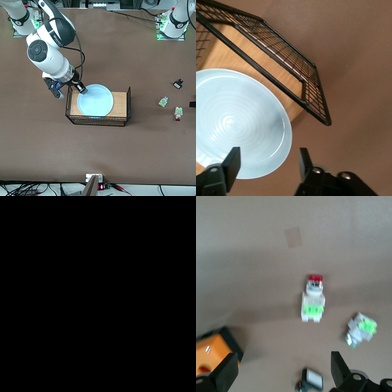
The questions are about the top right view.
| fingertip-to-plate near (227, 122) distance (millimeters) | 108 |
